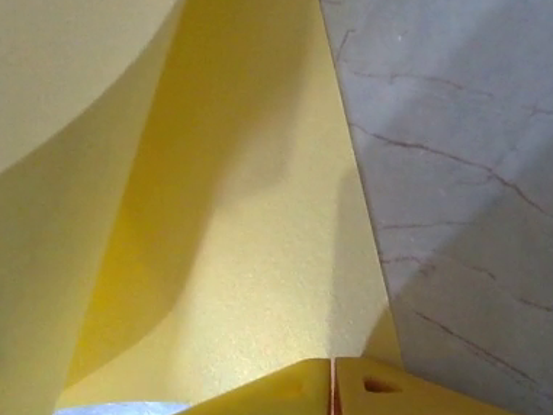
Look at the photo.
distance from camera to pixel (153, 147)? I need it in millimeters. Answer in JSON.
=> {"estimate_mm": 103}
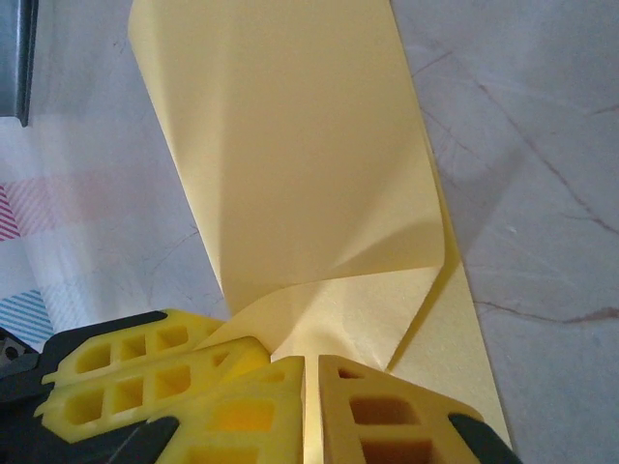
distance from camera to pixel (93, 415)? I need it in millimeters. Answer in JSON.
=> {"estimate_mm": 109}
